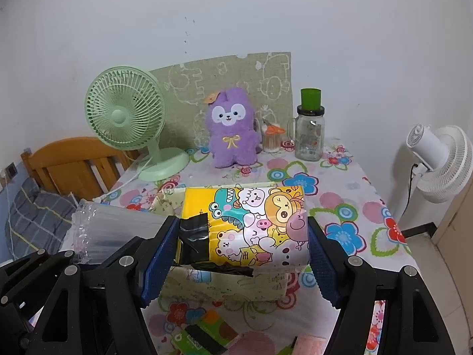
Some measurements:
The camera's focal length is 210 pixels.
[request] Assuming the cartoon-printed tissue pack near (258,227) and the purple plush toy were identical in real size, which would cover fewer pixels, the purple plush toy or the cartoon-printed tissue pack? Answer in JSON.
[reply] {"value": "the purple plush toy"}
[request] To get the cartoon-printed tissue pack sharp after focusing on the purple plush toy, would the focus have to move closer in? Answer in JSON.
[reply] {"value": "yes"}
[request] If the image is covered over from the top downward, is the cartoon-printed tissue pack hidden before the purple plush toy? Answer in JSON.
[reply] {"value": "no"}
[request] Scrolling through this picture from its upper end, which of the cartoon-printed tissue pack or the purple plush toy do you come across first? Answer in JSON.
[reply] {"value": "the purple plush toy"}
